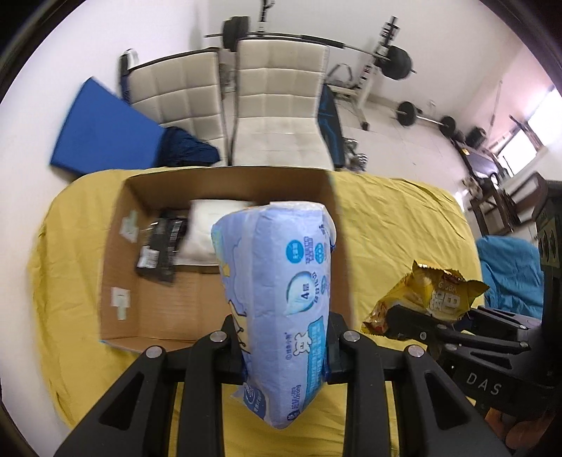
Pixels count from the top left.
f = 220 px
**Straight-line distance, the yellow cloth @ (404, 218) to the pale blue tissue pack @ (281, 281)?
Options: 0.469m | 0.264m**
0.469m

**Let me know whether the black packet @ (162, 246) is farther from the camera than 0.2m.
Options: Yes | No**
Yes

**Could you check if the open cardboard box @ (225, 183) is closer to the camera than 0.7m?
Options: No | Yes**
Yes

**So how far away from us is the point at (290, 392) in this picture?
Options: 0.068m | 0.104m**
0.068m

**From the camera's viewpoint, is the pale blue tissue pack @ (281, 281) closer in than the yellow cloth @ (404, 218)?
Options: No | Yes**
Yes

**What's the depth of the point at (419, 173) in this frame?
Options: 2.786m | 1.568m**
1.568m

